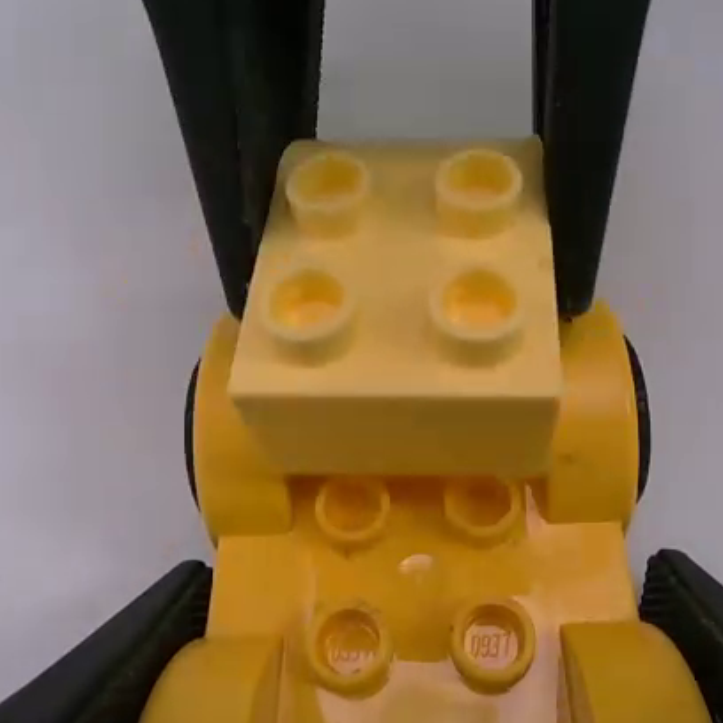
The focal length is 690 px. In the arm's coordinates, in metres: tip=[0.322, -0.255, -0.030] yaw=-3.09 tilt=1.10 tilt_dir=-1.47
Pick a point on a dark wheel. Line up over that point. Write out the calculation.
Dark wheel: pixel (642, 420)
Where the gripper would land: (429, 598)
Gap right in the image ≈ 0.030 m
Gap up in the image ≈ 0.018 m
Image right, in the arm's axes = (cos(yaw), sin(yaw)) = (cos(-3.09), sin(-3.09)) = (-0.999, -0.052)
Image up, in the arm's axes = (-sin(yaw), cos(yaw)) = (0.052, -0.999)
Move = gap right · image right + gap up · image up = 0.030 · (-0.999, -0.052) + 0.018 · (0.052, -0.999) = (-0.029, -0.020) m
Goal = tip + move = (0.322, -0.255) + (-0.029, -0.020) = (0.293, -0.275) m
Distance to move = √((-0.029)² + (-0.020)²) = 0.035 m
Already lined up (within 0.02 m)? 0.035 ≥ 0.02, so no
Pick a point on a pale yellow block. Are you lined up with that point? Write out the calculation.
Pale yellow block: pixel (399, 431)
Where the gripper would land: (429, 598)
Gap right in the image ≈ 0.000 m
Gap up in the image ≈ 0.007 m
Image right, in the arm's axes = (cos(yaw), sin(yaw)) = (cos(-3.09), sin(-3.09)) = (-0.999, -0.052)
Image up, in the arm's axes = (-sin(yaw), cos(yaw)) = (0.052, -0.999)
Move = gap right · image right + gap up · image up = 0.000 · (-0.999, -0.052) + 0.007 · (0.052, -0.999) = (0.000, -0.007) m
Goal = tip + move = (0.322, -0.255) + (0.000, -0.007) = (0.322, -0.262) m
Distance to move = √(0.000² + (-0.007)²) = 0.007 m
Lined up (within 0.02 m)? 0.007 < 0.02, so yes
